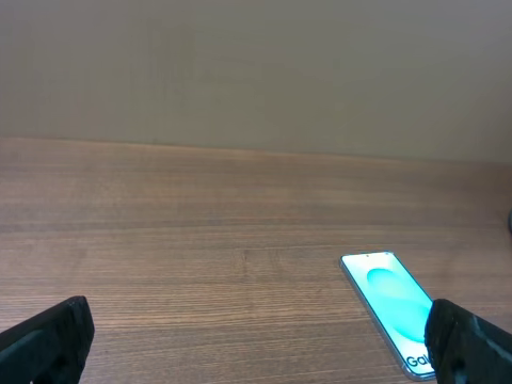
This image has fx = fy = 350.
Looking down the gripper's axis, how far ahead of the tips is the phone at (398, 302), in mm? Estimated 186 millimeters.
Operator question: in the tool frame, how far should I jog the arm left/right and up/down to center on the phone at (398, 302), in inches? In the tool frame, pointing the fingers straight at the phone at (398, 302) calls for a shift of 5.2 inches to the right and 6.8 inches down.
